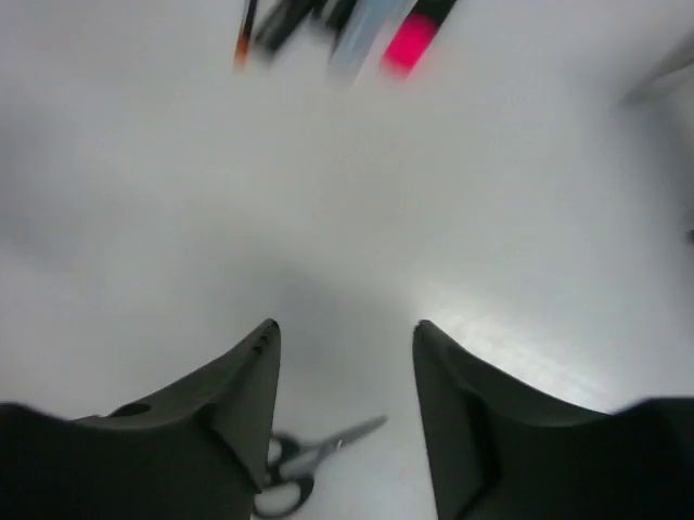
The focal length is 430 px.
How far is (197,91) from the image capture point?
0.35 meters

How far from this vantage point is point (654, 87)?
301mm

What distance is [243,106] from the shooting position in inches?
13.68

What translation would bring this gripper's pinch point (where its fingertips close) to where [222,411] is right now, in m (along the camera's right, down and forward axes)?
(-0.022, 0.004, -0.071)

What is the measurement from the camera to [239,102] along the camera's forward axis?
1.143 ft

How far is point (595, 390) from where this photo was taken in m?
0.29

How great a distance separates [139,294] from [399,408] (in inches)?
8.67

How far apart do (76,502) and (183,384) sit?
4.7cm

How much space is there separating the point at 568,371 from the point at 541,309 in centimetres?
4.6

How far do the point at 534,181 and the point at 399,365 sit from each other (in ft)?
0.56

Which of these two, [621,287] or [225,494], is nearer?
[225,494]

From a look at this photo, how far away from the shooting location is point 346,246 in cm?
32.4

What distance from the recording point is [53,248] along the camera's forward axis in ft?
1.15

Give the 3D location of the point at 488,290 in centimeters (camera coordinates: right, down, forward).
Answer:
(9.9, 2.0, 31.0)

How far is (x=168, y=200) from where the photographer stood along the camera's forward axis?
1.128 feet

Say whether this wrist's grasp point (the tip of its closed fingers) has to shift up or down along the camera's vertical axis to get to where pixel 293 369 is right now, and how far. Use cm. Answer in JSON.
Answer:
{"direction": "down", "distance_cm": 5.6}

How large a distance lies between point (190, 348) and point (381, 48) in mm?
281

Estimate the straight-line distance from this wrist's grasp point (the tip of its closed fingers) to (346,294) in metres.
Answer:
0.17

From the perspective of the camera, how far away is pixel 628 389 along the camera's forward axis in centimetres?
29.2

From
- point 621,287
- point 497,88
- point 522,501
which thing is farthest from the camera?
point 497,88

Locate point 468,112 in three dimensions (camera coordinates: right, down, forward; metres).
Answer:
(0.090, -0.117, 0.328)

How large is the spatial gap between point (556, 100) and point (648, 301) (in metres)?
0.16

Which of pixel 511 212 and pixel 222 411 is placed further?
pixel 511 212

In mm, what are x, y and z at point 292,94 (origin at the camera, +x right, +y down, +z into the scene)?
(-49, -136, 344)

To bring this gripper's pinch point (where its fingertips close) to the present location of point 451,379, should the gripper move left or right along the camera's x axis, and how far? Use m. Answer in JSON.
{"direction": "right", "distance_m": 0.023}

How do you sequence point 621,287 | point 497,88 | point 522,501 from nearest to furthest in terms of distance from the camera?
point 522,501 < point 621,287 < point 497,88

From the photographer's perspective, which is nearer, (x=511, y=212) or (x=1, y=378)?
(x=511, y=212)
